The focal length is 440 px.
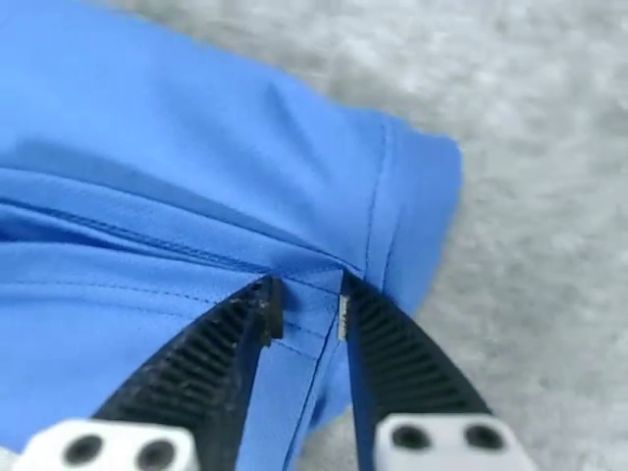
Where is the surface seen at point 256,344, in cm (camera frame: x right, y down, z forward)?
(-1.3, 2.9, 11.1)

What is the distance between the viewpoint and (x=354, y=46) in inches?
4.22

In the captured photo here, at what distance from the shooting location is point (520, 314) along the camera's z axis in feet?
0.45

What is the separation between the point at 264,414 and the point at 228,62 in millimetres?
105

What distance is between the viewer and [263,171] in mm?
116

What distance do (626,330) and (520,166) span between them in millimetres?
67

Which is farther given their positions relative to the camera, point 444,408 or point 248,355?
point 248,355

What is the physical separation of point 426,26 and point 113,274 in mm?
104

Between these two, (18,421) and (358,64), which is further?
(18,421)

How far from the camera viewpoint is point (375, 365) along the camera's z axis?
0.307ft

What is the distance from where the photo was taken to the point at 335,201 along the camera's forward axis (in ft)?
0.39

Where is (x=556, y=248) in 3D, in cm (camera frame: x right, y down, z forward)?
(7.2, 0.5, 12.9)

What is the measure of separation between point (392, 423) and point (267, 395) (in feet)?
0.24

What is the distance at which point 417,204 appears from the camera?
0.394 ft

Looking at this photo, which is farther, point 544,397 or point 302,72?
point 544,397

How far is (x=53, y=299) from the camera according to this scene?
0.13 metres

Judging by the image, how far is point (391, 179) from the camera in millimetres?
117

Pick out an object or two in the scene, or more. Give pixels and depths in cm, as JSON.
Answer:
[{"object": "blue shirt", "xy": [178, 147], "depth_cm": 11.3}]
